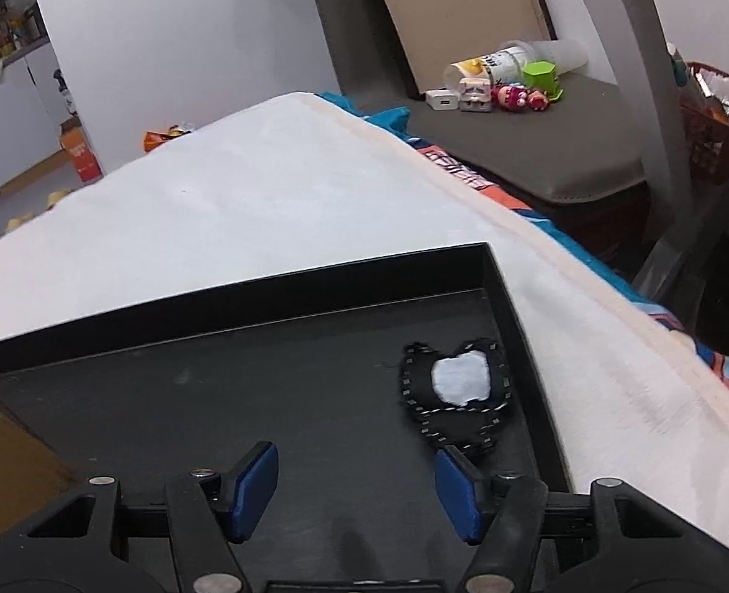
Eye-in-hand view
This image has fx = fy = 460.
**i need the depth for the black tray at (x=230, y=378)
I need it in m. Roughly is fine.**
0.26 m from the camera.

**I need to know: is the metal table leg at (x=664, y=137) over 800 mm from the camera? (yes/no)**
no

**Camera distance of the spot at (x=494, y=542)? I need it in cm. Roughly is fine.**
It's 6 cm away.

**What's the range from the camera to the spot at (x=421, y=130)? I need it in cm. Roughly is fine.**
I'd say 56 cm.

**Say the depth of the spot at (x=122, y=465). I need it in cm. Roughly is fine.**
22 cm or so.

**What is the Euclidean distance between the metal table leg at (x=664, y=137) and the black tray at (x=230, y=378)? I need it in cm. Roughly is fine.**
Close to 40 cm.

